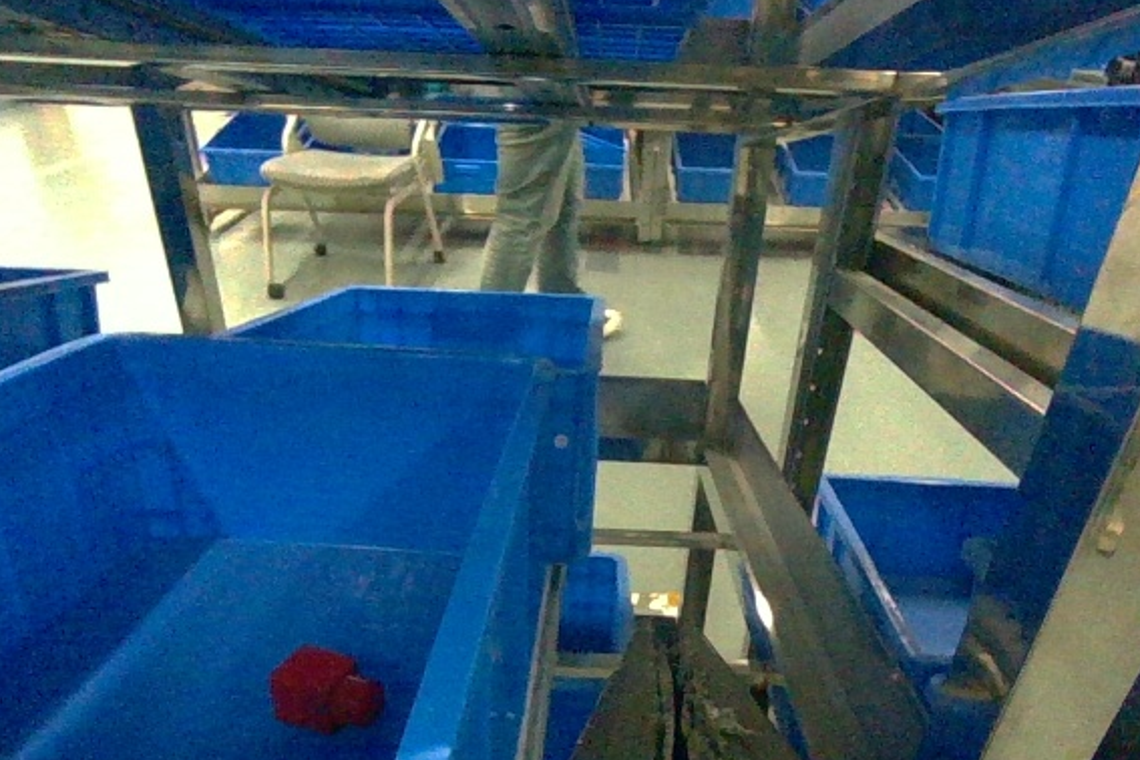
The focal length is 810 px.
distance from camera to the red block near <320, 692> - 0.439 m
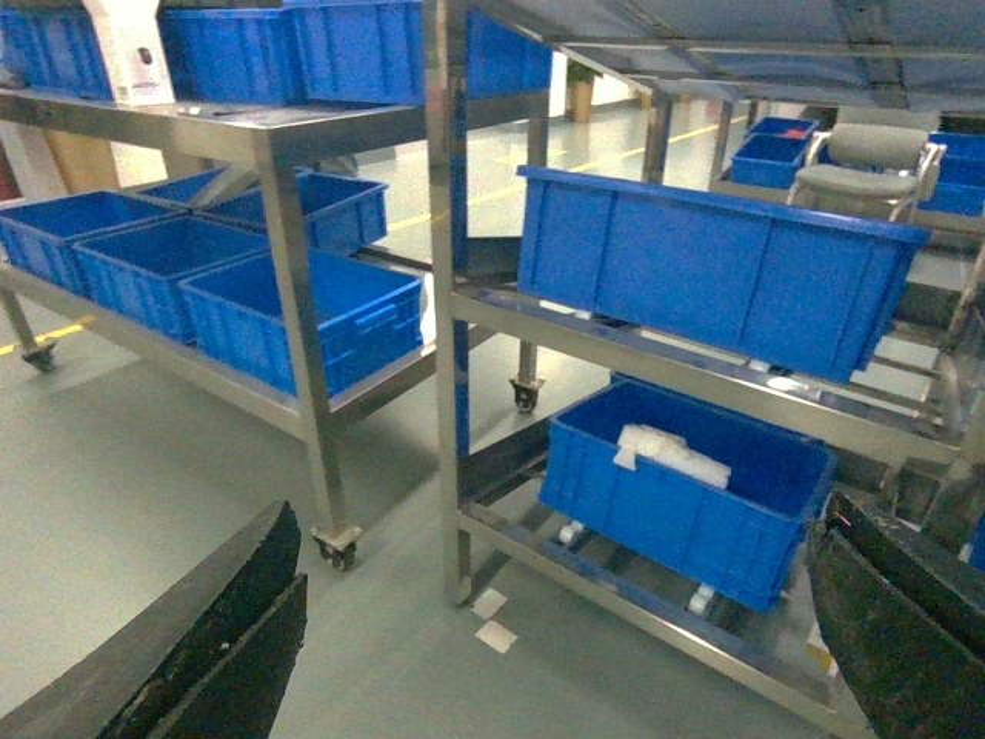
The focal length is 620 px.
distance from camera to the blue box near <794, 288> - 0.682 m
